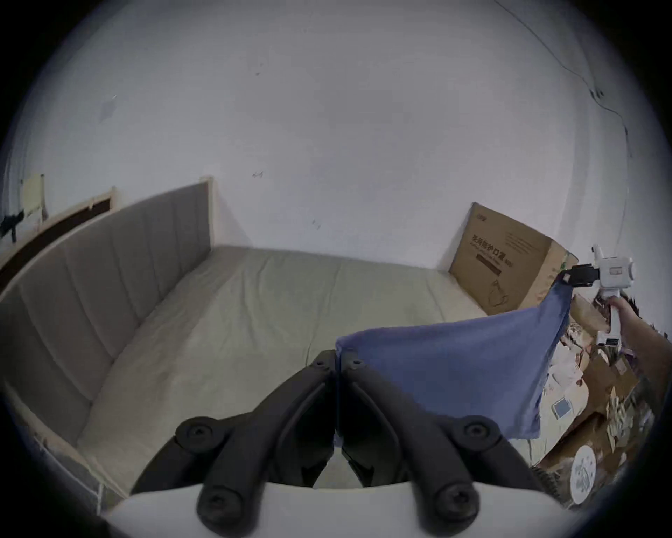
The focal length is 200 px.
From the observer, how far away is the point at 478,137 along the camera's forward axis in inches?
31.44

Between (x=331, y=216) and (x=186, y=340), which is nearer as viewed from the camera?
(x=186, y=340)

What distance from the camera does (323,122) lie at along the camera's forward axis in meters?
0.767

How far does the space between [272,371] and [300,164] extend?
867 mm

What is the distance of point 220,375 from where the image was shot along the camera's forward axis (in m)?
0.388

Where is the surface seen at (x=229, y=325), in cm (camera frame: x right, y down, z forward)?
(-32.3, 16.8, 53.2)

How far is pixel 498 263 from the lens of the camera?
0.804 m

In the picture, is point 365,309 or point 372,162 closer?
point 365,309

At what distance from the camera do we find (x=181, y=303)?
553 millimetres

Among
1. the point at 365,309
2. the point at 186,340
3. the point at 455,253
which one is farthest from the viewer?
the point at 455,253

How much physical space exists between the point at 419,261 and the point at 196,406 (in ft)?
4.128

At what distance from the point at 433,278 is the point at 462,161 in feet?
2.336

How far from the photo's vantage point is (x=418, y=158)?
2.877ft

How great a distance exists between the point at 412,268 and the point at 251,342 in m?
0.959

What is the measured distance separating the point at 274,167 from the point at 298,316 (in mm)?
707

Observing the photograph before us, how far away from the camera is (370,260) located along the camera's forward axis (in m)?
1.123

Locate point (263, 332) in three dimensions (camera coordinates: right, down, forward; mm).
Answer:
(-215, 183, 542)

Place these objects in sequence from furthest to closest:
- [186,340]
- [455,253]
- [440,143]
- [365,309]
[455,253] > [440,143] > [365,309] > [186,340]

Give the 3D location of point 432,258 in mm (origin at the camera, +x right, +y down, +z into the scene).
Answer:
(616, -72, 1177)

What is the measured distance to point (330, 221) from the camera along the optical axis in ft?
3.327

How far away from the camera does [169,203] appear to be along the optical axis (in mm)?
544

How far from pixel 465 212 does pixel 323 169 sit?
2.927 feet

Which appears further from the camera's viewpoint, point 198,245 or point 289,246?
point 289,246
